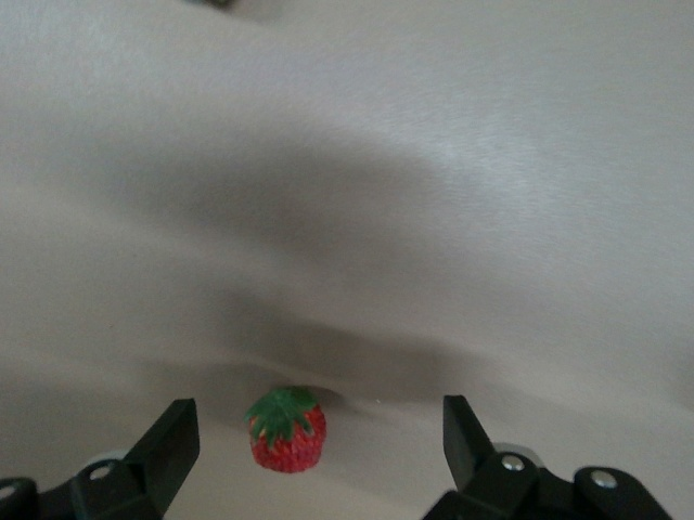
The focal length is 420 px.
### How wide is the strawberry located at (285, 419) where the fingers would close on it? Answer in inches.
1.2 in.

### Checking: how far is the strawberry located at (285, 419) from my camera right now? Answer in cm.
15.9 cm.

